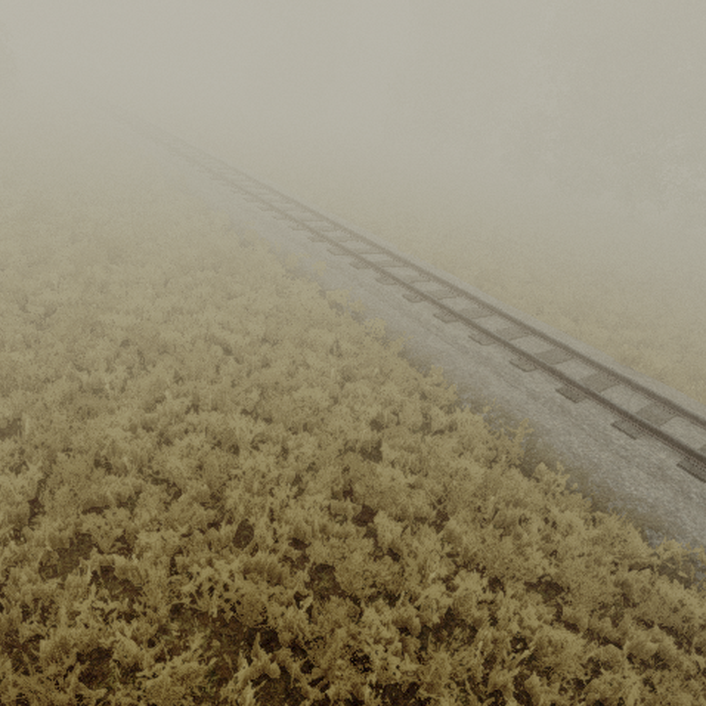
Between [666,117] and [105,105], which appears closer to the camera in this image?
[666,117]

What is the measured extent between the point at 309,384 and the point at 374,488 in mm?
3086

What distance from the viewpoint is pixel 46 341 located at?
27.7 ft

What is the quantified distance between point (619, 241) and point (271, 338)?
84.3 feet

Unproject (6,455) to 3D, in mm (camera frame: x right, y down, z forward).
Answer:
(-4460, 1323, 5790)

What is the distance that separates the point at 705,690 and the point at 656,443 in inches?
175

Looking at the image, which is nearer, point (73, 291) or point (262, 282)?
point (73, 291)

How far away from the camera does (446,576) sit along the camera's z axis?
6.26 m

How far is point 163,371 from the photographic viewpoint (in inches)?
312

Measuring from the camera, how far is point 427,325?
12097 mm

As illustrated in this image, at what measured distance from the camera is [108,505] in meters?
6.07

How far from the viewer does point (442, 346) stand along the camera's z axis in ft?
37.2

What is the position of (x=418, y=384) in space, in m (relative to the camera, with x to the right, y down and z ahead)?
(1.40, 0.71, 10.35)

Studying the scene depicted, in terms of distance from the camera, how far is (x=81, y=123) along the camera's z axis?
95.4ft

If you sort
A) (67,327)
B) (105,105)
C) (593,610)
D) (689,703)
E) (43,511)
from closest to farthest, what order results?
(689,703) < (43,511) < (593,610) < (67,327) < (105,105)

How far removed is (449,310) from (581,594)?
7.55m

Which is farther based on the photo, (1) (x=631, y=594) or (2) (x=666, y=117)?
(2) (x=666, y=117)

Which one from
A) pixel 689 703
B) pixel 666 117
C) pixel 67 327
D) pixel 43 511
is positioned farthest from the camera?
pixel 666 117

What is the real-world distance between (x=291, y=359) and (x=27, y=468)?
197 inches

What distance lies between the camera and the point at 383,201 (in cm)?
2655

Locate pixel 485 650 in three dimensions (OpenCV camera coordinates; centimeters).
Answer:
(152, 347, 544)

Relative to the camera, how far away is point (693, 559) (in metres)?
7.08
